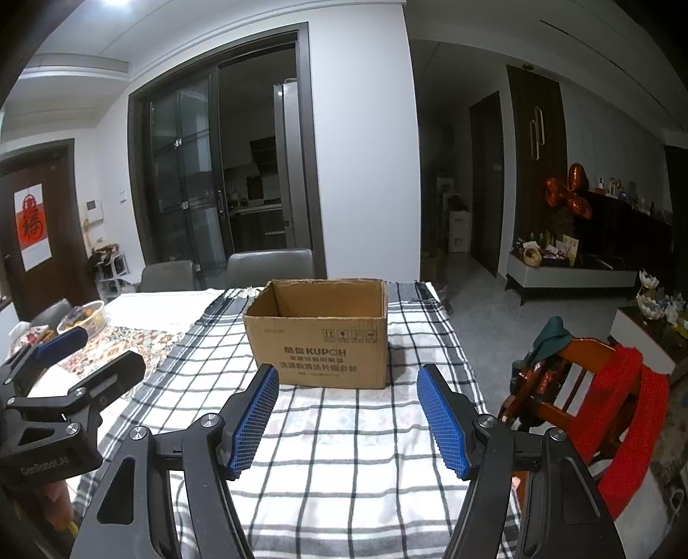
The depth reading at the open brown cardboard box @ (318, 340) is 40.6 cm.
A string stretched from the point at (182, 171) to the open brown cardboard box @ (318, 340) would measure 192.4 cm.
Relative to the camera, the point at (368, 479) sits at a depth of 29.0 cm.
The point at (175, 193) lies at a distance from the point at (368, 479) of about 215.9 cm.
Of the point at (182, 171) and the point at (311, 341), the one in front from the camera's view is the point at (311, 341).
